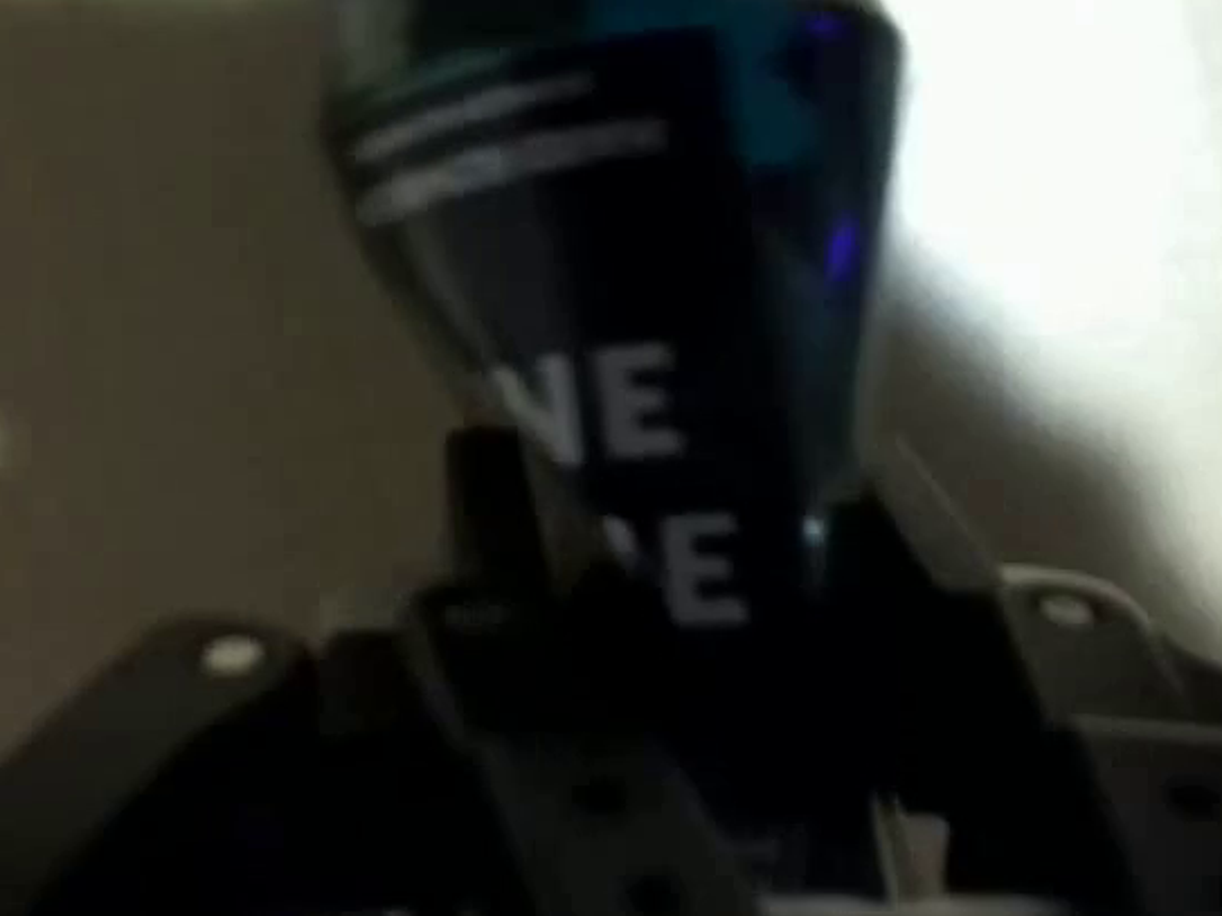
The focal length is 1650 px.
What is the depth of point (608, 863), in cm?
9.1
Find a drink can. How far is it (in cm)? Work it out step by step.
Position in the image: (615, 131)
Edge pixels: (363, 248), (883, 248)
Span in pixels = 883 − 363 = 520 px
True span ≈ 4.4 cm
Depth = focal length × true span / span in pixels = 1650 × 4.4 / 520 = 14.0 cm
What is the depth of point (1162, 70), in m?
0.207
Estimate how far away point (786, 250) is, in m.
0.132
